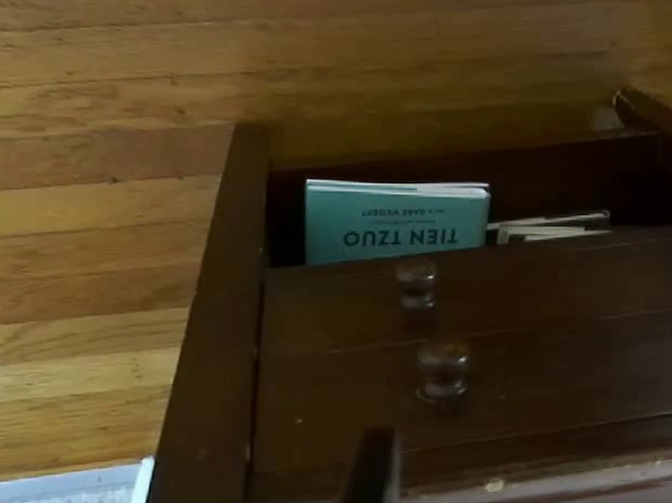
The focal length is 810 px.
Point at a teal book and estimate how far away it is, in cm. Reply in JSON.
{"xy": [396, 224], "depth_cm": 71.9}
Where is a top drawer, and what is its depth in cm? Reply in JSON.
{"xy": [619, 368], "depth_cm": 40.9}
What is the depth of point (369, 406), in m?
0.39
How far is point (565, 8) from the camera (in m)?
0.88
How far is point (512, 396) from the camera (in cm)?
39.1
